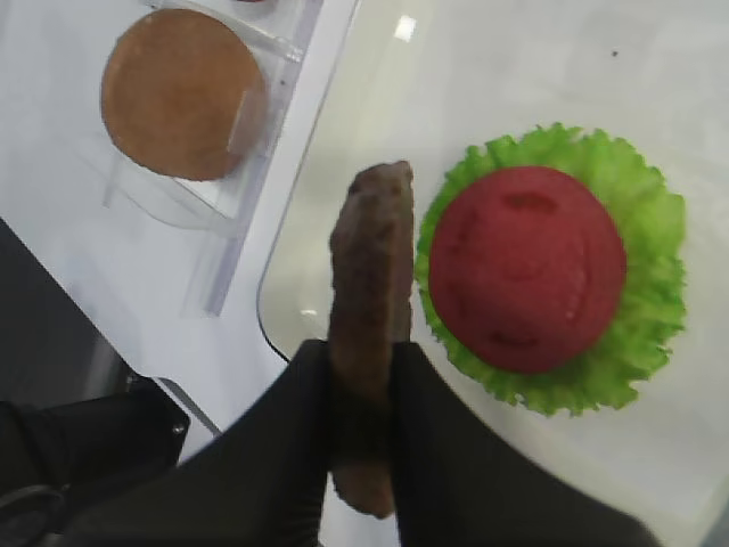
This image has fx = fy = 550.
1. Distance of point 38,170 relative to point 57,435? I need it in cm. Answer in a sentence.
A straight line from point 57,435 to point 38,170 would be 30.9 centimeters long.
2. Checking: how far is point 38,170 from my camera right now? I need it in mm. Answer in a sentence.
From the viewpoint of this photo, point 38,170 is 577 millimeters away.
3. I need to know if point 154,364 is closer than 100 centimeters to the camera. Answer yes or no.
yes
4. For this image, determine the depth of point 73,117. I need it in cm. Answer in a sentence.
The depth of point 73,117 is 53.1 centimeters.
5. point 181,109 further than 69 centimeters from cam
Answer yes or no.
no
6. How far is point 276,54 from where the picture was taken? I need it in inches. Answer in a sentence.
Point 276,54 lies at roughly 13.9 inches from the camera.
